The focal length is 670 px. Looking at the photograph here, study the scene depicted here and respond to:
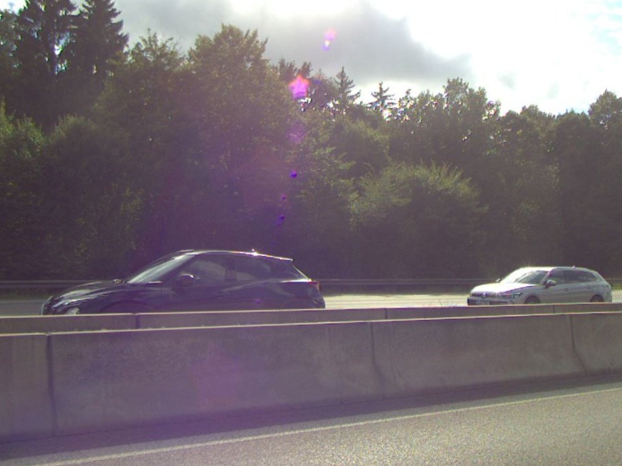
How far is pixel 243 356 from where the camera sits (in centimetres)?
652

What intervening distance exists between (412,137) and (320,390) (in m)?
63.0

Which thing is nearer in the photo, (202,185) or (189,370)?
(189,370)

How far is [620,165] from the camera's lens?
72677 millimetres

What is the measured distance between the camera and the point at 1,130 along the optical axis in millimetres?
32917

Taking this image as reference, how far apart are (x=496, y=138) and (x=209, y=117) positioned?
34260mm

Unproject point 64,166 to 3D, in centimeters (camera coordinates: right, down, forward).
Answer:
(-1216, -316, 3219)

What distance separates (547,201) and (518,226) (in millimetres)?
3812

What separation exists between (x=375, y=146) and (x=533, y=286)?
132 ft

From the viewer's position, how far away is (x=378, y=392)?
727 centimetres

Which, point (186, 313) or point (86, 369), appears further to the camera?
point (186, 313)

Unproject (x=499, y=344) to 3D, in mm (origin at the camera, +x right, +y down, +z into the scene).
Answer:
(2393, 1369, 8619)

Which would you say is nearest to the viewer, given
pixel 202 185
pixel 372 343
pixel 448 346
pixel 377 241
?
pixel 372 343

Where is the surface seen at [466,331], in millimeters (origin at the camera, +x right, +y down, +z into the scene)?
(1909, 1171, 8330)

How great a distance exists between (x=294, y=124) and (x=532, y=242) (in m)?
35.7

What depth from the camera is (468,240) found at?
49959 mm

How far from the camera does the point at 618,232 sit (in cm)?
6558

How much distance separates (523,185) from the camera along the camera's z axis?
6475 cm

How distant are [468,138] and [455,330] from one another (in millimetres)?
60328

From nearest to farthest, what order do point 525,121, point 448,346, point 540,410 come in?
point 540,410, point 448,346, point 525,121

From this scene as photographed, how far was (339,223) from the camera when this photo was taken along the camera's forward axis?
42.1m

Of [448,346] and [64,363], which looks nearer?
[64,363]

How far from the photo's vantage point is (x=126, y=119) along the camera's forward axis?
34.8m
